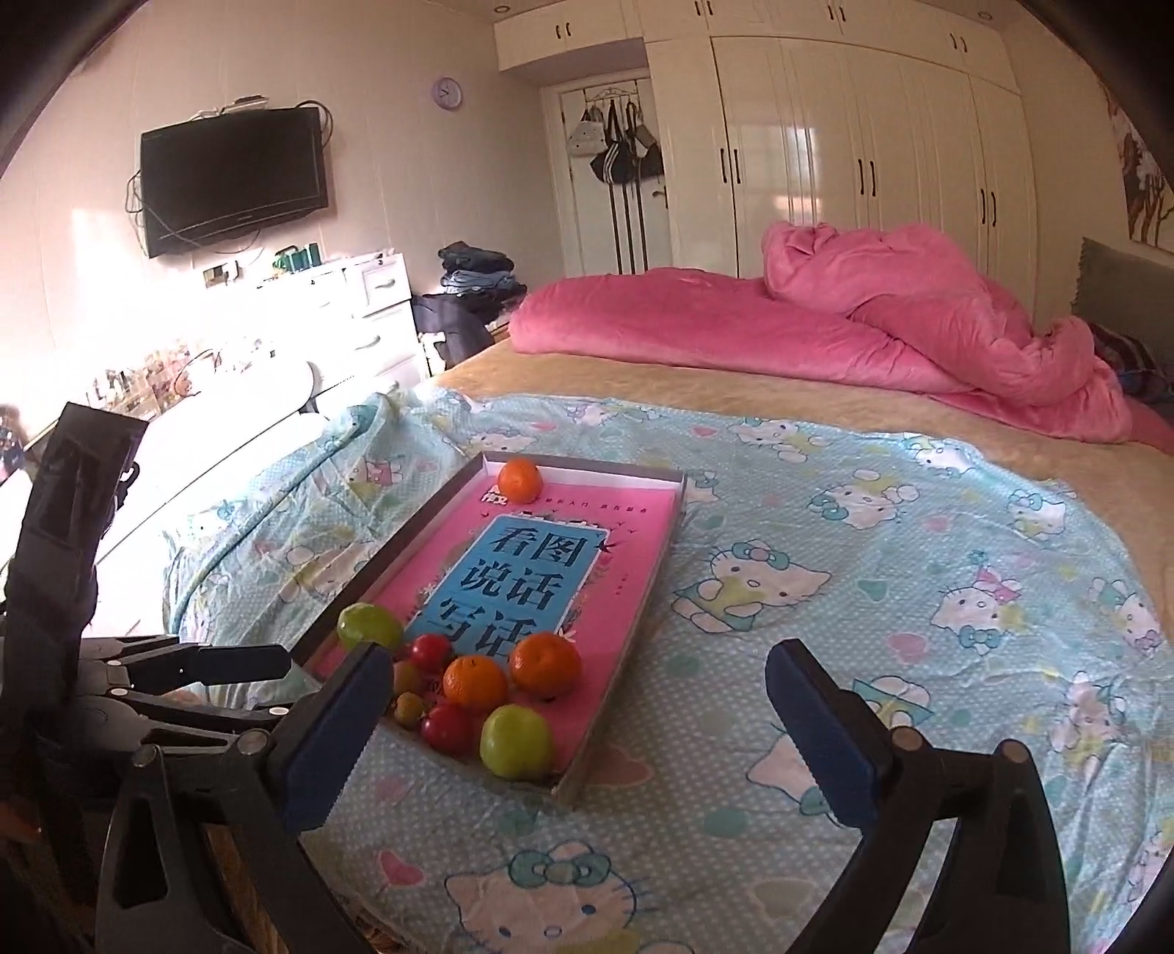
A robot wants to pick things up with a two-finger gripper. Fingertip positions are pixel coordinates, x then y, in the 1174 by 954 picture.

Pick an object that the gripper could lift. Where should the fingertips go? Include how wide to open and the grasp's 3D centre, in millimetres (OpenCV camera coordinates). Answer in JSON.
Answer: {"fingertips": [[492, 491], [550, 495]], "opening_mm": 62, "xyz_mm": [-60, -20, 441]}

